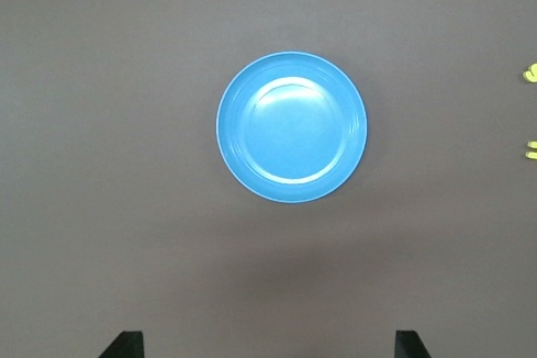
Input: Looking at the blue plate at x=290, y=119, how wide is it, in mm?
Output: 196 mm
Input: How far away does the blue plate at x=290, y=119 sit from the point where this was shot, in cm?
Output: 57.2 cm
